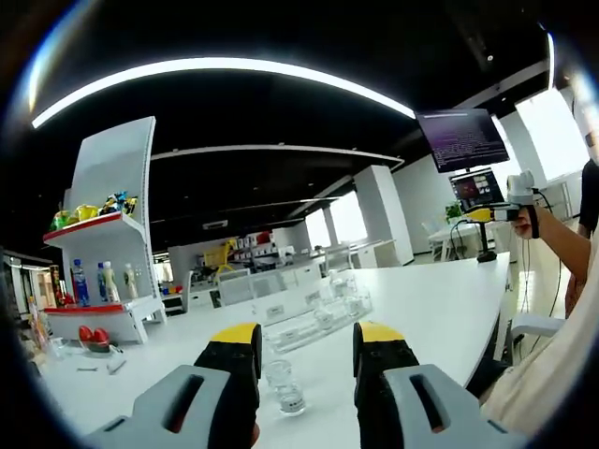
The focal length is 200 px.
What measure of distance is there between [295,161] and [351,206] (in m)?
2.320

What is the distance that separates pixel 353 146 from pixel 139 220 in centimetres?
377.1

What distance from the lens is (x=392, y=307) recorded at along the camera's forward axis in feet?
1.781

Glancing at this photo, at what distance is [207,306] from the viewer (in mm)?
2109

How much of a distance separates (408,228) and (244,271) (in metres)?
4.554

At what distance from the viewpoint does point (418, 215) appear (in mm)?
4697

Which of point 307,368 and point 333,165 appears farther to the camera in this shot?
point 333,165

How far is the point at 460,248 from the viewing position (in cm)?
194.2

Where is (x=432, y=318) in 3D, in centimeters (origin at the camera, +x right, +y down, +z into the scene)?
(31.0, 22.1, 37.5)

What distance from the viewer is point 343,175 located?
4965 mm

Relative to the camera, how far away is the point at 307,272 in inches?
110.05

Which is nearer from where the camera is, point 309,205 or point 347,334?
point 347,334

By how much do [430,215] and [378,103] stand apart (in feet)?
11.228

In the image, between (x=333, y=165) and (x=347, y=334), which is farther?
(x=333, y=165)

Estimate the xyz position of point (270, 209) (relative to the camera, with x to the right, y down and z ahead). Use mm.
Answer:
(-1009, -547, 5657)

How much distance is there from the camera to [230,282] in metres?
1.212

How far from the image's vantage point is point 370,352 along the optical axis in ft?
0.223

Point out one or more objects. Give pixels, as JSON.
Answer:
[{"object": "clear acrylic reagent rack", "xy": [318, 314]}]
